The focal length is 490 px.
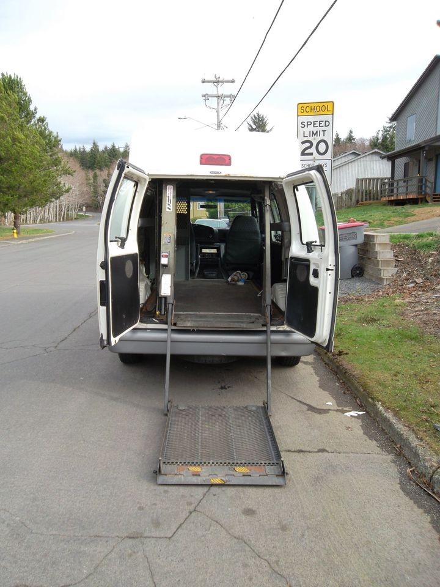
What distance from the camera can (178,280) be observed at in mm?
7730

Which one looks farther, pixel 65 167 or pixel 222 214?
pixel 65 167

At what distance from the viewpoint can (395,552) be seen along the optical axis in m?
2.80

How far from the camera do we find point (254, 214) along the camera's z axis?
798cm

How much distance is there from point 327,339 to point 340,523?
176cm

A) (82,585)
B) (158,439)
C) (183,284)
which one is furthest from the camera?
(183,284)

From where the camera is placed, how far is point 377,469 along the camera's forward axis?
371 centimetres

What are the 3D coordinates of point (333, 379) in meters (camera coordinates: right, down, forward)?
(1.34, 1.02, 5.79)

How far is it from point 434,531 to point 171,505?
1.64 m

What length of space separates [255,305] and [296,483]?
291 centimetres

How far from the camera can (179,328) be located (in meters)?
4.95

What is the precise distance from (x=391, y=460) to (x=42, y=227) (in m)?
48.1

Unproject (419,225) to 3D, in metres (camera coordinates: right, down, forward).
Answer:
(6.44, -2.18, 15.77)

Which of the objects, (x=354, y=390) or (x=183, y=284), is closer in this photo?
(x=354, y=390)

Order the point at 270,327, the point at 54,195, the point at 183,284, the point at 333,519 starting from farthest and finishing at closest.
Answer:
the point at 54,195 → the point at 183,284 → the point at 270,327 → the point at 333,519

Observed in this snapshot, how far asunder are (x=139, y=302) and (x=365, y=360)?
2.70 meters

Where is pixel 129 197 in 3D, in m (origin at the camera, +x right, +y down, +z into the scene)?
(-0.91, -0.96, 4.90)

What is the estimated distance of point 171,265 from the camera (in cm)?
518

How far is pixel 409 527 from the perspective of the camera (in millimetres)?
3020

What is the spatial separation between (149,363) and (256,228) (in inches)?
107

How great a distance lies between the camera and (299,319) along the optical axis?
485 cm

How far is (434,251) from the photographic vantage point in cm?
1016

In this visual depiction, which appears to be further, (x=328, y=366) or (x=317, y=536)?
(x=328, y=366)
